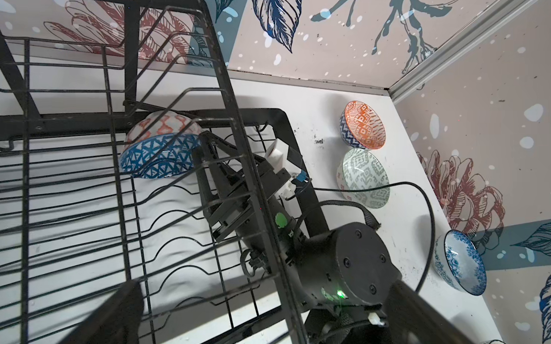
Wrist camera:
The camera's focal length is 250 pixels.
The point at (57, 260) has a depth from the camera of 27.8 centimetres.
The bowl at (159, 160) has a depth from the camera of 29.8 centimetres.
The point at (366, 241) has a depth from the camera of 21.5 centimetres.
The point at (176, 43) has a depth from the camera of 44.7 centimetres.
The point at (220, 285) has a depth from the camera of 34.5 centimetres.
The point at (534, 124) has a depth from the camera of 56.3 centimetres.
